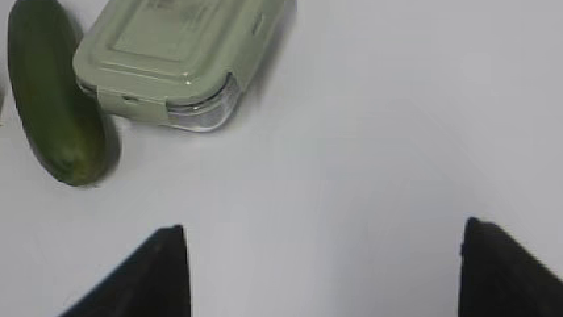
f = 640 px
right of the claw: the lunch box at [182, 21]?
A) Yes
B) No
B)

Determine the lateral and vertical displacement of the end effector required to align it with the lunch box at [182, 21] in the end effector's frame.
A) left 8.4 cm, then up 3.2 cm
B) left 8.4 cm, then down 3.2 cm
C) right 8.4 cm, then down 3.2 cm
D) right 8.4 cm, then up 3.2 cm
B)

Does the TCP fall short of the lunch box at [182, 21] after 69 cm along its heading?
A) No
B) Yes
A)

